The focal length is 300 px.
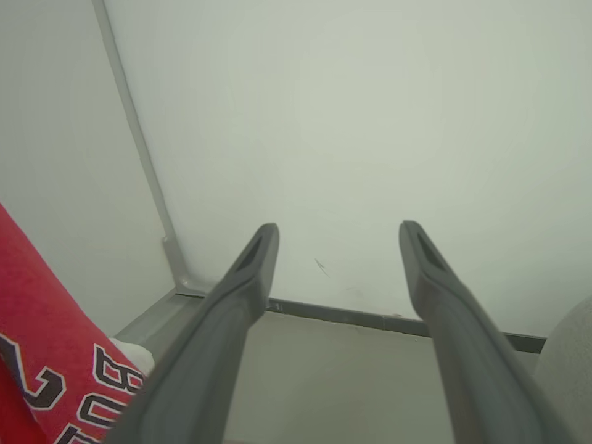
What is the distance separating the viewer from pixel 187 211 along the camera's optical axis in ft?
3.143

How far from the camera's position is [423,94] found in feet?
1.851

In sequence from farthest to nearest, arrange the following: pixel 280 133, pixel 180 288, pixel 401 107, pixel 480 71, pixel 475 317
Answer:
pixel 180 288
pixel 280 133
pixel 401 107
pixel 480 71
pixel 475 317

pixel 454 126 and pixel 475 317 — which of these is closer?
pixel 475 317

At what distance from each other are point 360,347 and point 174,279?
2.062 ft

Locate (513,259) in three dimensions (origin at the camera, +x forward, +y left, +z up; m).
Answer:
(0.597, -0.460, -0.077)

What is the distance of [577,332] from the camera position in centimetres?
33.2

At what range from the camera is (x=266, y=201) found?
32.19 inches

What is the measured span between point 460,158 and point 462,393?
61.1cm

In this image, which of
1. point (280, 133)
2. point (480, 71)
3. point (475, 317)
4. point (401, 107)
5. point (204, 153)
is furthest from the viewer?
point (204, 153)

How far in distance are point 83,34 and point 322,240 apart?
76.5 centimetres

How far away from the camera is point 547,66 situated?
462 millimetres

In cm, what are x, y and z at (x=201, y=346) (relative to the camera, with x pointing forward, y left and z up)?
(6.9, 2.1, -2.8)

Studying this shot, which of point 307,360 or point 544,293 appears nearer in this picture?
point 544,293

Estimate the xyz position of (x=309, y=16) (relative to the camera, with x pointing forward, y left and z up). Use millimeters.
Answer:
(605, -28, 391)

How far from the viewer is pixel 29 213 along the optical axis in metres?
0.676

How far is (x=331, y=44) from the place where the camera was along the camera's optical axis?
606mm

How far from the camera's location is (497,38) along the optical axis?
0.481 meters

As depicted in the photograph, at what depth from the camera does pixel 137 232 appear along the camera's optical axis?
2.975 feet

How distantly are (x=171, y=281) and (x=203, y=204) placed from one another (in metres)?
0.288

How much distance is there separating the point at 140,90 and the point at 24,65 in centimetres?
24.3

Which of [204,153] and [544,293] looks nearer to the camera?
[544,293]

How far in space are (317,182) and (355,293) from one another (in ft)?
1.041
